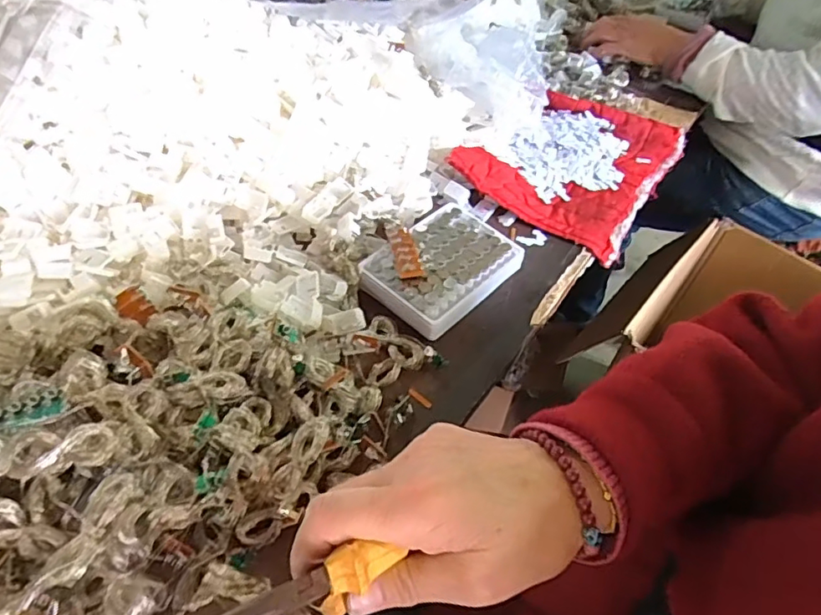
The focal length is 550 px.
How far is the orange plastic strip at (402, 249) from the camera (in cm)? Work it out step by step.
Edge pixels: (398, 225), (412, 279)
Actual size ~ 4.9 cm
Size in the image = sqrt((412 - 398)**2 + (279 - 225)**2) = 56 px
Depth = focal length * actual size / size in the image = 550 * 4.9 / 56 = 48.1 cm
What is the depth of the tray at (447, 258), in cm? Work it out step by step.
Edge pixels: (386, 309), (486, 223)
Actual size ~ 12.2 cm
Size in the image = sqrt((486 - 386)**2 + (309 - 223)**2) = 132 px
Depth = focal length * actual size / size in the image = 550 * 12.2 / 132 = 50.8 cm
